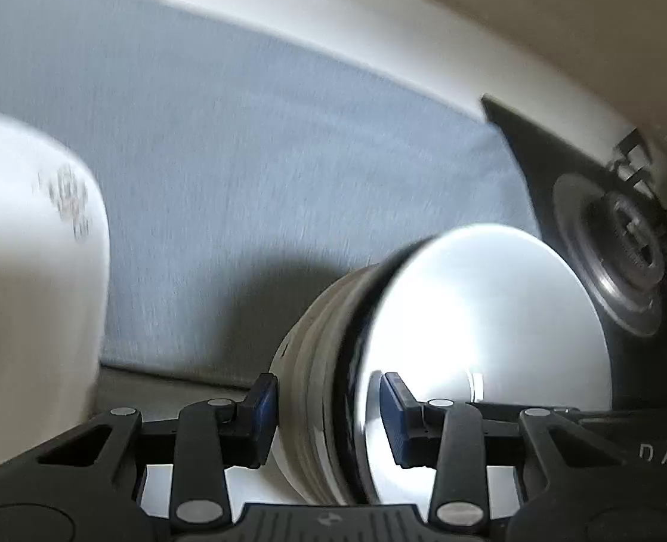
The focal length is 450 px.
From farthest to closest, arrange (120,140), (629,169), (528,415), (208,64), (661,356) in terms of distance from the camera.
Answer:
(629,169)
(661,356)
(208,64)
(120,140)
(528,415)

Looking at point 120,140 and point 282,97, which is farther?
point 282,97

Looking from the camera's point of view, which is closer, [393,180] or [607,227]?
[393,180]

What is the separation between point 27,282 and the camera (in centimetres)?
16.2

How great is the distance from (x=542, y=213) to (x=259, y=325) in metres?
0.309

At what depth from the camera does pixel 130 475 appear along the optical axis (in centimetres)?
7.4

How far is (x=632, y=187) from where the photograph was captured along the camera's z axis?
0.571 metres

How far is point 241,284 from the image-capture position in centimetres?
22.9

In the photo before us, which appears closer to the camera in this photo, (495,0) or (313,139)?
(313,139)

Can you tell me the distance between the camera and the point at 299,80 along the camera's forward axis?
12.99 inches

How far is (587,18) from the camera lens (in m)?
0.445

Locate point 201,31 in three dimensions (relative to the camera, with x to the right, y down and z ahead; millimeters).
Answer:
(-108, -195, 310)

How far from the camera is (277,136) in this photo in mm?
290

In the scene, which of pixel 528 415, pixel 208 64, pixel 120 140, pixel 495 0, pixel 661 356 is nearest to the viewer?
pixel 528 415

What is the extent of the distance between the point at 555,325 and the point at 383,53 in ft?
1.155

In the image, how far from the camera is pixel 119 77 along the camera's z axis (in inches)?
10.05

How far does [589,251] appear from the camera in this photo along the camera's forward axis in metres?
0.394

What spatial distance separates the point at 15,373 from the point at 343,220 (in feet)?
0.686

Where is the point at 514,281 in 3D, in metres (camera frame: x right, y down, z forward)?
(0.081, 0.005, 0.185)

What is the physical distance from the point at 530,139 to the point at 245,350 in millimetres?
425

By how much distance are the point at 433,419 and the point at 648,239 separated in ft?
1.564

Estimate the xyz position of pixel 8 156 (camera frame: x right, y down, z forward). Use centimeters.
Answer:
(-15.4, -5.4, 16.1)

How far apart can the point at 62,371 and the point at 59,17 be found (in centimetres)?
27.5
